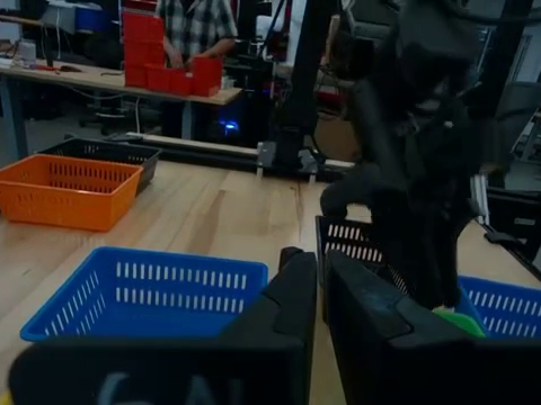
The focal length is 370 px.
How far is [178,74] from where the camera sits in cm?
221.1

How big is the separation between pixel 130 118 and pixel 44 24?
1156 mm

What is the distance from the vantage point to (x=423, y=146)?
11.44 inches

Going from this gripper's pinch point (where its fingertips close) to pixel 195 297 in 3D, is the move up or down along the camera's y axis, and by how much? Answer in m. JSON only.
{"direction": "down", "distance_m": 0.071}

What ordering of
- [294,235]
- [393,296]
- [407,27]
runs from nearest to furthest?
[393,296]
[407,27]
[294,235]

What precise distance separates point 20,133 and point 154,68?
59.62 inches

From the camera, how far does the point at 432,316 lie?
0.064 meters

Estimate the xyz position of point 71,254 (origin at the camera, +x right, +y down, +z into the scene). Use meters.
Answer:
(-0.227, 0.060, 0.429)

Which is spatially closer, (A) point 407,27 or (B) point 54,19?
(A) point 407,27

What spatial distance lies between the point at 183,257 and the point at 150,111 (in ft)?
11.186

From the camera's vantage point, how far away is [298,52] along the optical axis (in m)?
0.612

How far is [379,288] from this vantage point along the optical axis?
0.077 meters

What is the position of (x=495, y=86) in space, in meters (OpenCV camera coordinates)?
(0.440, -0.229, 0.686)

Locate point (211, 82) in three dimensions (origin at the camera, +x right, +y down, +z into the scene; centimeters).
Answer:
(-37.1, -75.9, 234.0)

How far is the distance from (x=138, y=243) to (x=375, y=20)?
1.243ft

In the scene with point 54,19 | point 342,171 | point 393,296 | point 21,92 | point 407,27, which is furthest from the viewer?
point 54,19

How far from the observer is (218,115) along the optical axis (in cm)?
310.7

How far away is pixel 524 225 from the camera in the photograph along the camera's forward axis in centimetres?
77.5

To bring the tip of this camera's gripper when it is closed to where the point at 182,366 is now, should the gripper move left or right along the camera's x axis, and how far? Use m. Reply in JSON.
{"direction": "left", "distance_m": 0.025}

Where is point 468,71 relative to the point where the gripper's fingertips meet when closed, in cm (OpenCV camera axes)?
(13.0, -11.8, 15.3)

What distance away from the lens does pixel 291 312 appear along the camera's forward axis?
67mm

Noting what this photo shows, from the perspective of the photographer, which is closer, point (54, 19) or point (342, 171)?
point (342, 171)

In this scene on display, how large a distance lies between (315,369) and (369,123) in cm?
21.6

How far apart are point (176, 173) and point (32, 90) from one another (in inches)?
150.92

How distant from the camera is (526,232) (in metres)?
0.781

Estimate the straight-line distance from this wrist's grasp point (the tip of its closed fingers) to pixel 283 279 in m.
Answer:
0.030
